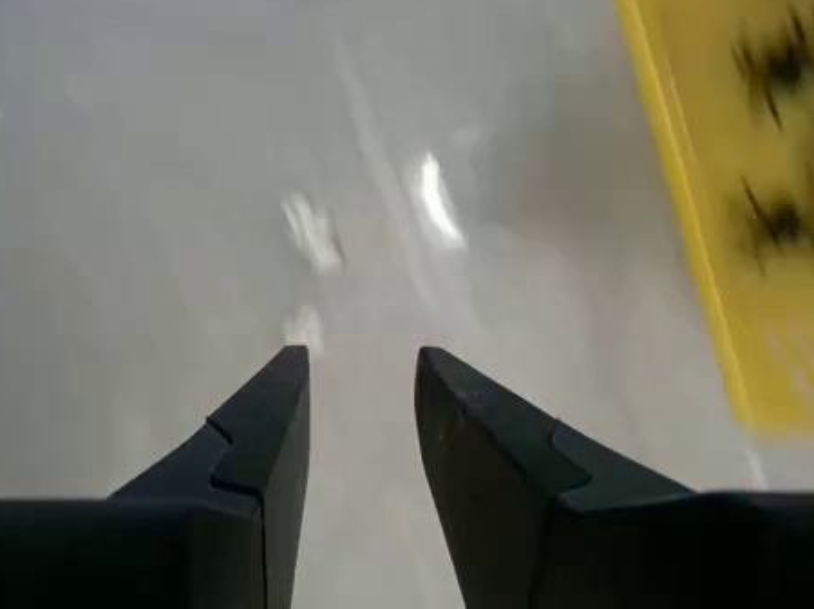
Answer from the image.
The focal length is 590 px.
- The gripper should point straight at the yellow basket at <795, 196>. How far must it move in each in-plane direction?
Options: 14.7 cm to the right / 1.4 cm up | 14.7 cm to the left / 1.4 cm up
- 14.7 cm to the right / 1.4 cm up
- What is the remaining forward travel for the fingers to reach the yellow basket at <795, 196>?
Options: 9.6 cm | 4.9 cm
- 9.6 cm
